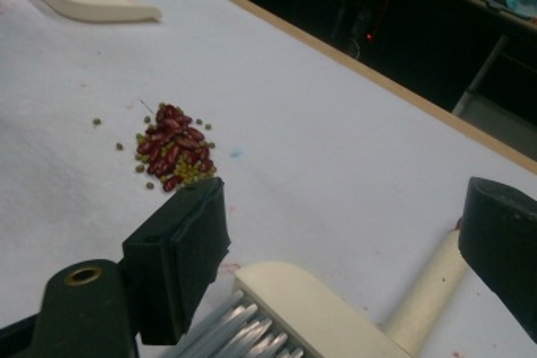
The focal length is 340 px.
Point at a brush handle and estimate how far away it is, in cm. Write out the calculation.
Location: (410, 324)
Edge pixels: (417, 281), (447, 301)
Apparent size = sqrt((447 - 417)**2 + (301 - 281)**2) = 36 px
Real size ~ 2.3 cm
Distance = focal length * real size / apparent size = 340 * 2.3 / 36 = 21.7 cm
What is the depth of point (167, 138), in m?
0.25
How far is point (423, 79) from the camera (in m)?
1.76
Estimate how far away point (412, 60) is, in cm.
177.6
